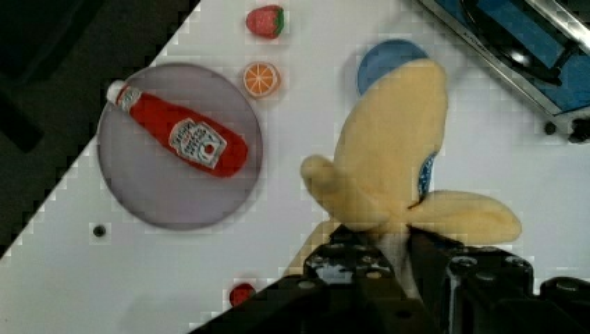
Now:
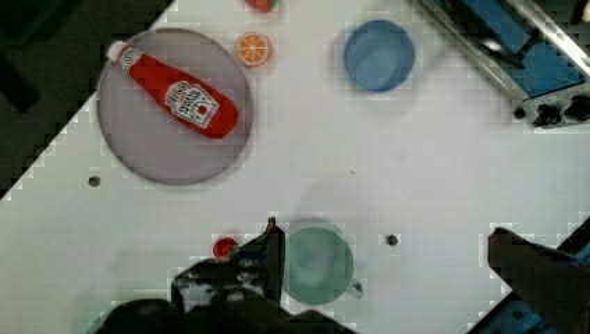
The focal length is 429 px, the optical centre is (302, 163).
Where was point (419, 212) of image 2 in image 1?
hidden
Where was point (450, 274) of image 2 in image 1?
hidden
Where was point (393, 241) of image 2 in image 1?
hidden
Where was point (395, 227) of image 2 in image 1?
hidden
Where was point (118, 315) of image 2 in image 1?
on the gripper
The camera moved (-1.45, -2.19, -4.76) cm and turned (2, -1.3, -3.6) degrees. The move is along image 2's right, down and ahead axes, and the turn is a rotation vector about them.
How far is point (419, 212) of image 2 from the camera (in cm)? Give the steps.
Match in image 1: hidden, so can't triangulate
Depth ≈ 67.7 cm
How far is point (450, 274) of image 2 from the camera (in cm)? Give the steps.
Match in image 1: hidden, so can't triangulate
Depth ≈ 67.6 cm
